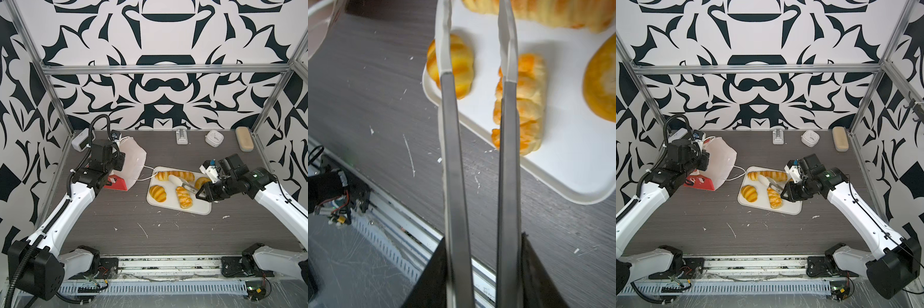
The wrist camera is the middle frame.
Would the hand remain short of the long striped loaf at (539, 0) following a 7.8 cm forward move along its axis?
yes
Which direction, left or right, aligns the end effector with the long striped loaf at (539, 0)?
right
